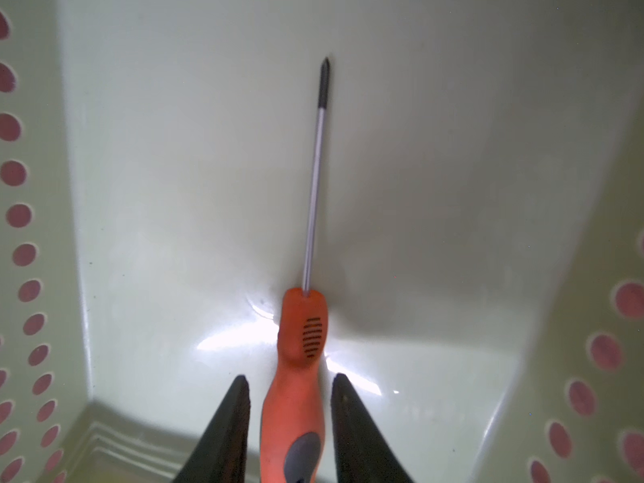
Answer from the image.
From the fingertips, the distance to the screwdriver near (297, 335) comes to 1.8 cm.
